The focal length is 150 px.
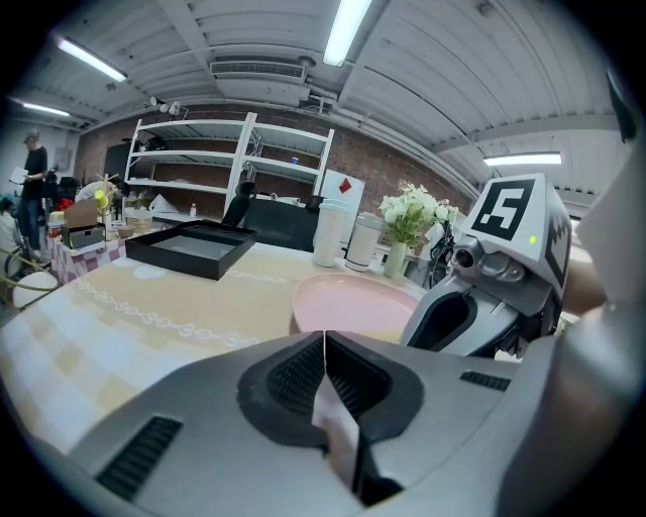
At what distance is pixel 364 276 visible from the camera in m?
0.46

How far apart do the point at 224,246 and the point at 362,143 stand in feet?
9.18

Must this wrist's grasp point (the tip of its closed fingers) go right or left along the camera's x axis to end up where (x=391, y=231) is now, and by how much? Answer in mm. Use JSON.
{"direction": "right", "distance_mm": 213}

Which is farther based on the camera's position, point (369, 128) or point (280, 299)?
point (369, 128)

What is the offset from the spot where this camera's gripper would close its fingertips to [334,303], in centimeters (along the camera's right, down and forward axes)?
(1.1, 2.3, 13.6)

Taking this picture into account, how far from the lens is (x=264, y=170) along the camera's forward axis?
194.6 centimetres

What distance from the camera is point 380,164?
91.88 inches

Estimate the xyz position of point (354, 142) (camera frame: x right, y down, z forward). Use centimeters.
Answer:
(53.0, -191.7, 217.3)

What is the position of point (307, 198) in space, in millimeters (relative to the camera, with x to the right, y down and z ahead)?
(-241, -904, 2239)

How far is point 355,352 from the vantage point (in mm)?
72

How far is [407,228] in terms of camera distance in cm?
42.8

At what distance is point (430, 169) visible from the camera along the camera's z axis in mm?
2466

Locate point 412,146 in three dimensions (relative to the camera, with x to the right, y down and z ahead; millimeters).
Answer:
(1516, -1881, 2039)

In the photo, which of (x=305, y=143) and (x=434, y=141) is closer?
(x=305, y=143)

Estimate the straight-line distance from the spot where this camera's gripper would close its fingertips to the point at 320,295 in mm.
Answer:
144

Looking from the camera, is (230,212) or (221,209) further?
(221,209)

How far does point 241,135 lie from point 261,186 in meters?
0.80

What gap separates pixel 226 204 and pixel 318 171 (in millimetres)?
1139

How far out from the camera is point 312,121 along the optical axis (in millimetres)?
1955

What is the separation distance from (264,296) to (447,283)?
0.24 m

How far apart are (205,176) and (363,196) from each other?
8.477ft

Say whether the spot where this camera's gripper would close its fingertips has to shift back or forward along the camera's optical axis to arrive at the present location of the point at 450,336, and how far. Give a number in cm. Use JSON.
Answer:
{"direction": "back", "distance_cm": 2.1}

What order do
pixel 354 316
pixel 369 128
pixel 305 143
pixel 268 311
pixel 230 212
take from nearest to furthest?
pixel 268 311, pixel 354 316, pixel 230 212, pixel 305 143, pixel 369 128

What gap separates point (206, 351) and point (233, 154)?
202.1 centimetres

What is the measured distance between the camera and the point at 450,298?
0.12 m

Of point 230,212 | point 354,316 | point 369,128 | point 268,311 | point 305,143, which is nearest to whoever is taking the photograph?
point 268,311

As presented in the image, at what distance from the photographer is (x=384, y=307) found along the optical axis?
0.884 ft
